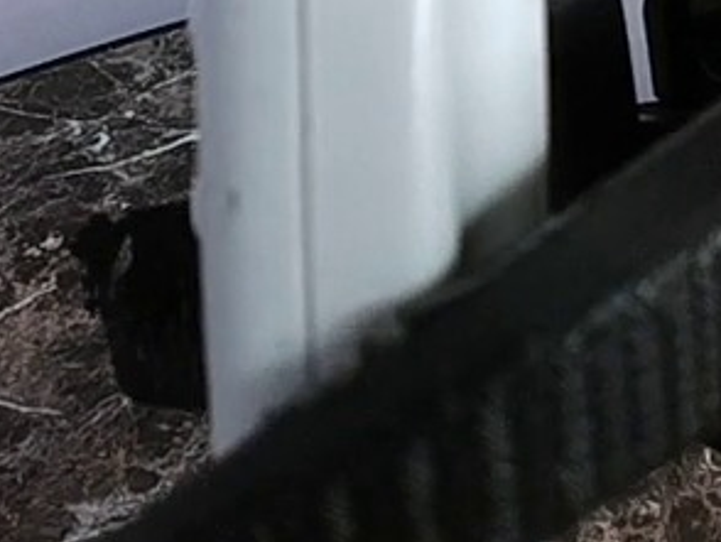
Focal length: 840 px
What is the depth value of pixel 104,60?
A) 641 mm
B) 1248 mm
-> A
Any idea how far pixel 104,60 is from pixel 403,33?
A) 446 mm
B) 304 mm
C) 653 mm
-> C
How far would I have to move to get from pixel 3,226 to pixel 96,89 in a straight line?
A) 164 mm
B) 281 mm
-> A
When you look at this photo, can you tell me which of the two, pixel 293,258 or pixel 87,324, is positioned farther away from the camera that took it?
A) pixel 293,258
B) pixel 87,324
-> B
What depth would a depth sensor at the camera report for pixel 403,33?
A) 42 mm
B) 20 mm
C) 89 mm
D) 10 mm
-> A
What depth does the camera see pixel 64,25 at?
A) 643 mm
B) 1916 mm
C) 1331 mm
D) 925 mm
-> A
If I'm looking through this camera, how far away is pixel 3,226?
A) 490 mm
B) 279 mm
-> A
Measure the straight-line distance from pixel 64,25 to pixel 87,324.
A) 312 mm
B) 1068 mm
C) 577 mm
-> A
